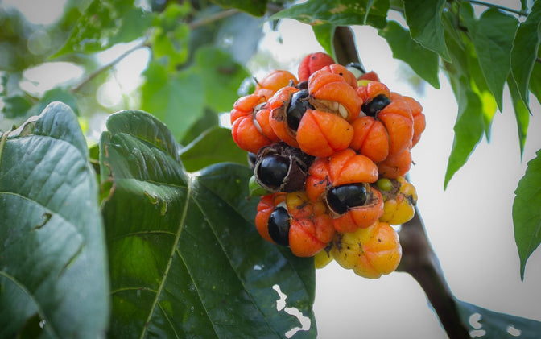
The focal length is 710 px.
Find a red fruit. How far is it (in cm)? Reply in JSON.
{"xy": [323, 134], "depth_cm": 20.2}
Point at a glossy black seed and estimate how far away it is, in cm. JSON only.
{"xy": [346, 197], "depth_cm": 20.4}
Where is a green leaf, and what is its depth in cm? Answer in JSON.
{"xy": [466, 106], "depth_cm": 25.5}
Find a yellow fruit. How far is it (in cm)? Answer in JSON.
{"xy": [369, 250], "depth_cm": 21.2}
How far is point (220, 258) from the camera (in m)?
0.228
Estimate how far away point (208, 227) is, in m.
0.234
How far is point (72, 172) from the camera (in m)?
0.166
